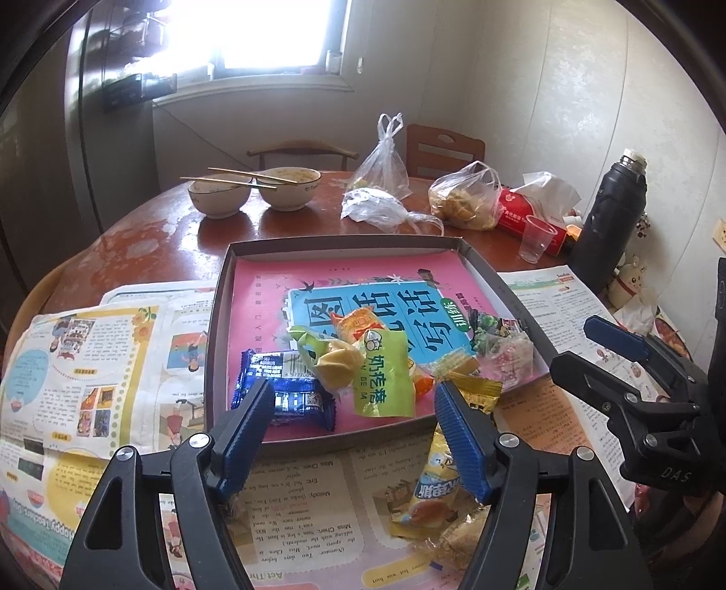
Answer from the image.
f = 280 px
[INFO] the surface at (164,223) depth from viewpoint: 39.5 centimeters
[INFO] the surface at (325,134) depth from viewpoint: 111.2 centimeters
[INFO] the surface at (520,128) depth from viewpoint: 85.8 centimeters
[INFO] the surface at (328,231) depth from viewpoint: 41.8 centimeters
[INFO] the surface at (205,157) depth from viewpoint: 100.2 centimeters
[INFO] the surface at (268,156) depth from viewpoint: 108.9 centimeters
